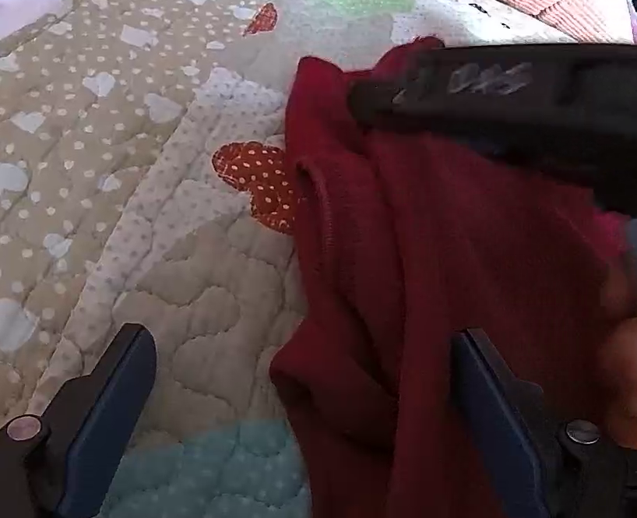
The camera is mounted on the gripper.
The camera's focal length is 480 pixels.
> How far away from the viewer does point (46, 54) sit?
The camera is 0.151 m from point (46, 54).
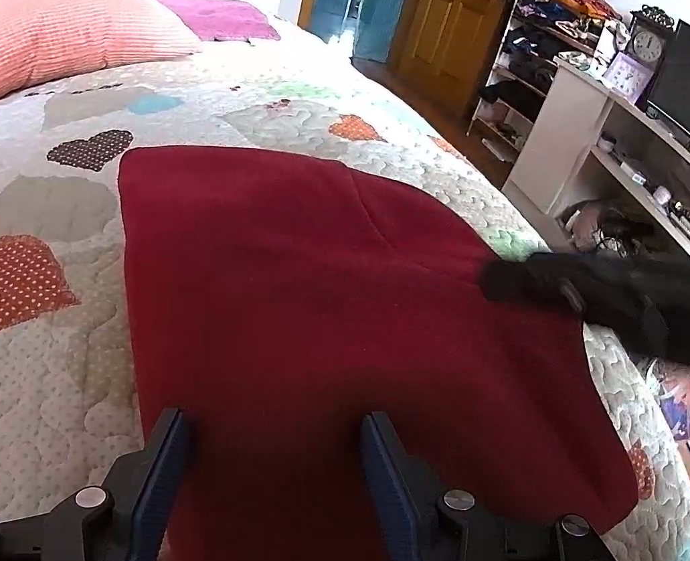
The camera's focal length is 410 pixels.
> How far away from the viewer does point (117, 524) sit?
The camera is 0.058 m from point (117, 524).
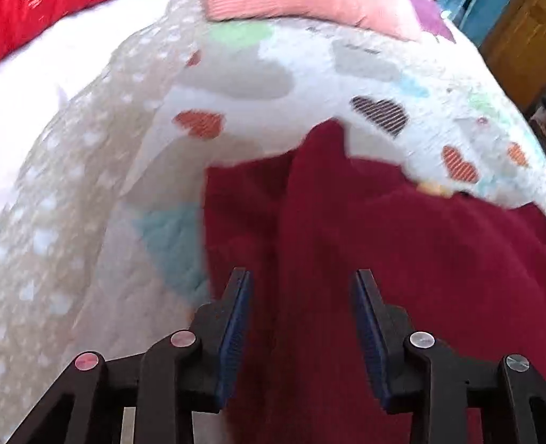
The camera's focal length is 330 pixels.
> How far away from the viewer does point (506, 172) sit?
The camera is 0.371 m from point (506, 172).
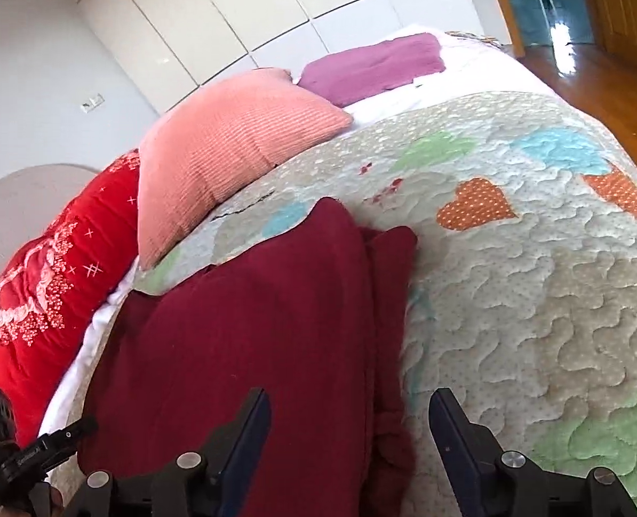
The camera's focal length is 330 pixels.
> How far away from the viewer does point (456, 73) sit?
The camera is 0.474 m from point (456, 73).
